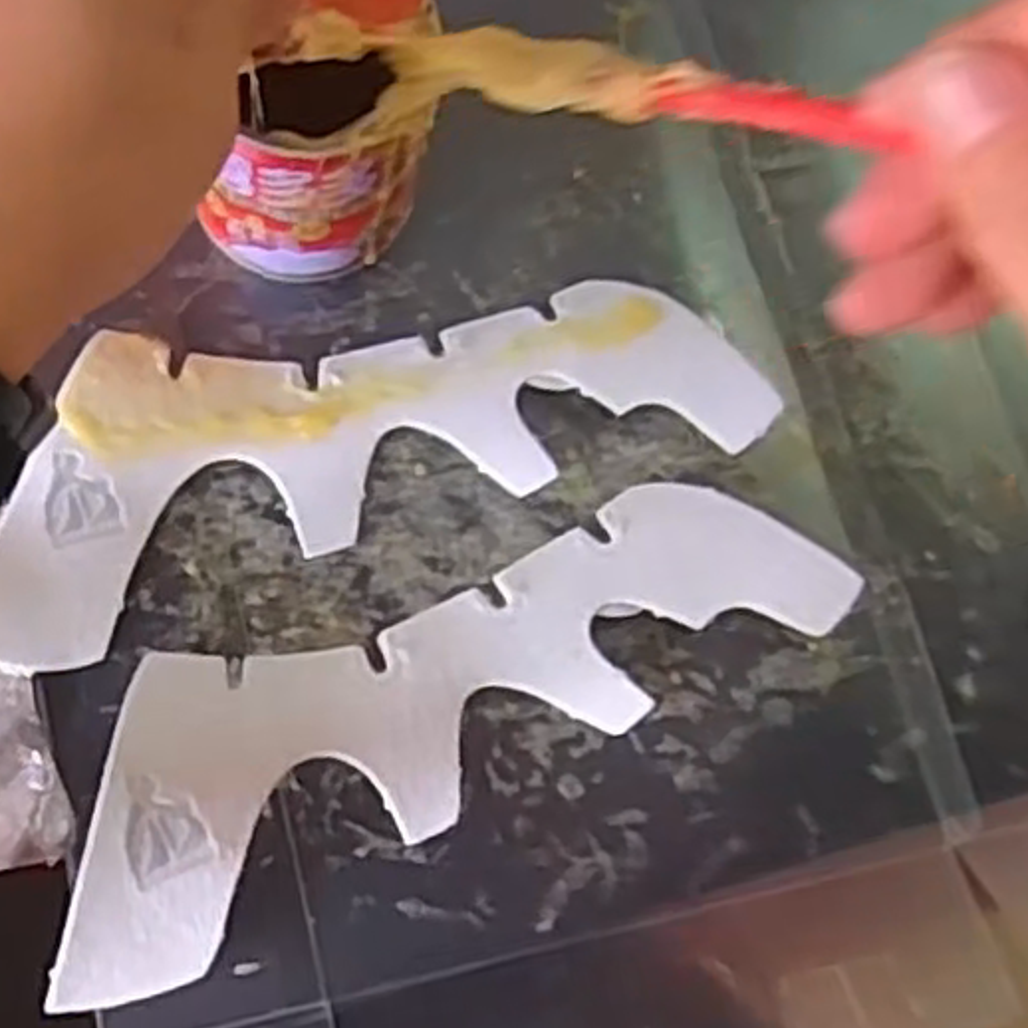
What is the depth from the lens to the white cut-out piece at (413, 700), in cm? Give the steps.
Edge pixels: (44, 1012), (853, 567)
Actual size parallel to the image plane ~ 23.3 cm
Size in the image = sqrt((853 - 44)**2 + (1012 - 567)**2) = 923 px
Focal length ~ 1300 px
Depth = focal length * actual size / size in the image = 1300 * 23.3 / 923 = 32.8 cm
